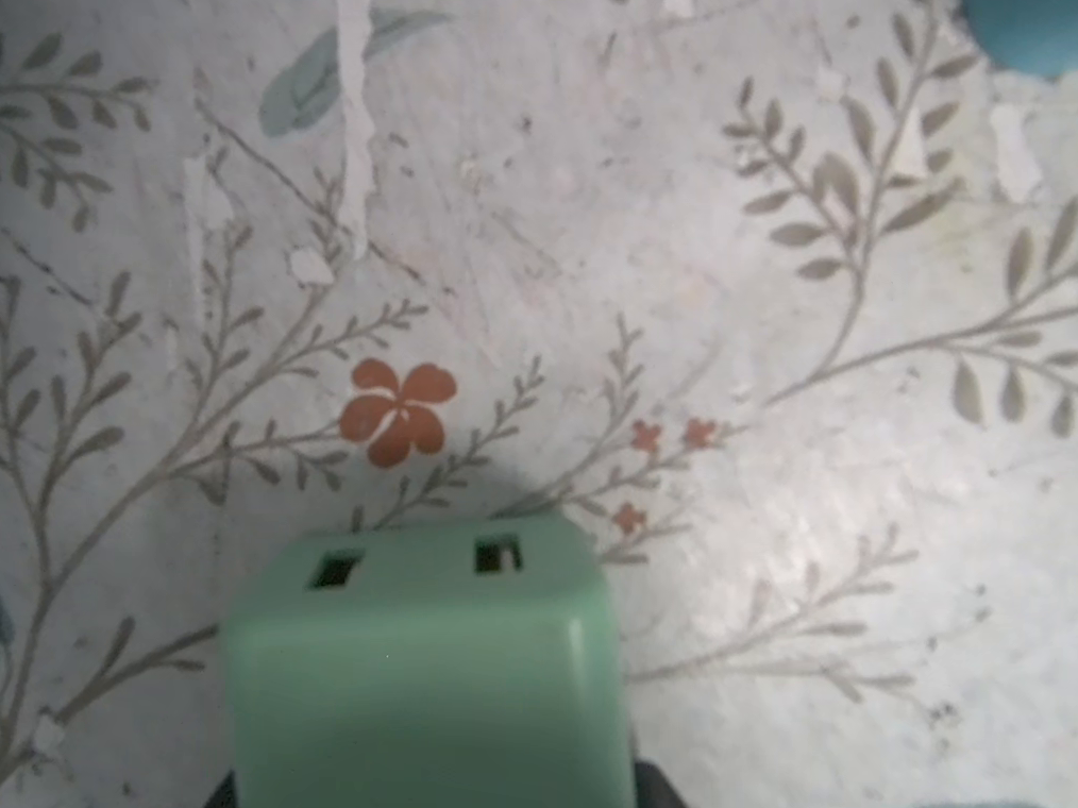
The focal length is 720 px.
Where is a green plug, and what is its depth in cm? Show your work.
Position in the image: (424, 720)
Opposite edges: (237, 803), (634, 766)
Apparent size = sqrt((634 - 237)**2 + (803 - 766)**2) = 399 px
Physical size ~ 4.0 cm
Depth = focal length * physical size / apparent size = 720 * 4.0 / 399 = 7.2 cm
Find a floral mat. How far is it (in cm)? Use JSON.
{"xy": [855, 534], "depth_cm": 9.0}
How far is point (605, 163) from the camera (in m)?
0.08
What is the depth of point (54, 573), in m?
0.10
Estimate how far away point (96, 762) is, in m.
0.10
